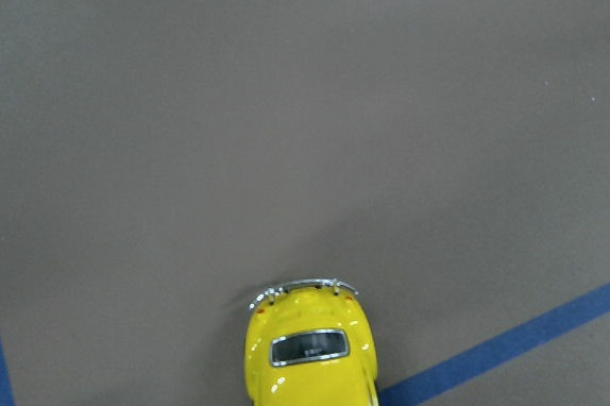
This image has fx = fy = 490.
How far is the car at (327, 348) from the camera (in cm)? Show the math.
Actual size ≈ 4.5 cm
Edge pixels: (244, 348), (374, 348)
Size in the image = 374 − 244 = 130 px
Depth = focal length × actual size / size in the image = 490 × 4.5 / 130 = 17.0 cm
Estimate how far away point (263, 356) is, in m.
0.165
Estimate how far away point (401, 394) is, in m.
0.188
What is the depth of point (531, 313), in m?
0.200
